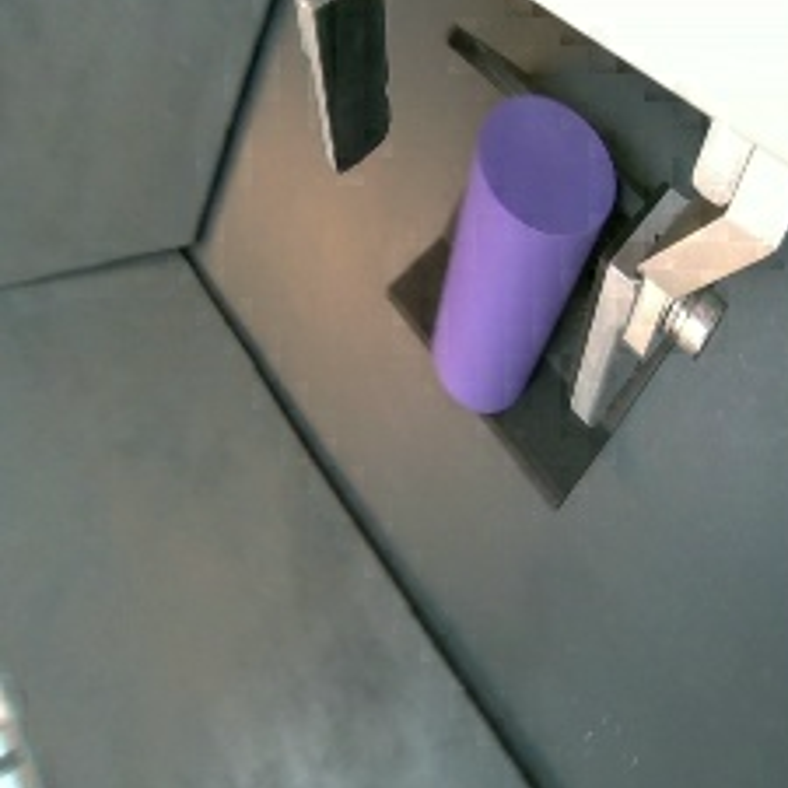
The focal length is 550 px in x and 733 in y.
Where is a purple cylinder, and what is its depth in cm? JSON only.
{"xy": [544, 183], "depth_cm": 18.4}
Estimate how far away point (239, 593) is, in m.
0.339
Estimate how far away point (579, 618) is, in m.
0.290
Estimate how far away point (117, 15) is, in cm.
34.3
